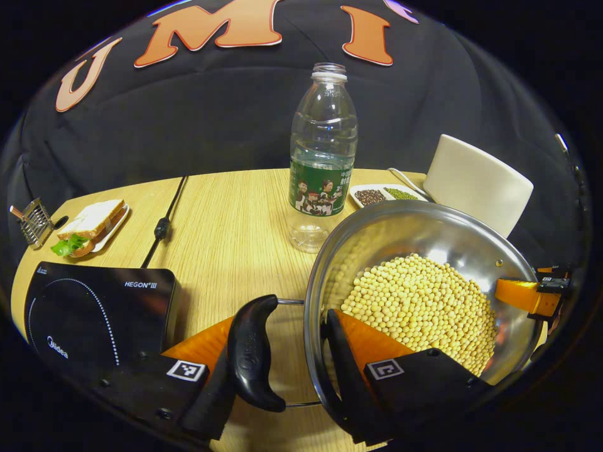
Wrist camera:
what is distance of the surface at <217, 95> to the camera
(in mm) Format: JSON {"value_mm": 325}
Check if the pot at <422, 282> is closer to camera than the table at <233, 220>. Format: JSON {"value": true}
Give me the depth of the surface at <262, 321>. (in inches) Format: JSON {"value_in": 4}
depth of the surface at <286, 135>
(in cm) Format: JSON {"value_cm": 44}
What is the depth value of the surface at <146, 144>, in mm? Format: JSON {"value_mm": 352}
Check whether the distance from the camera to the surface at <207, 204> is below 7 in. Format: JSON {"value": false}
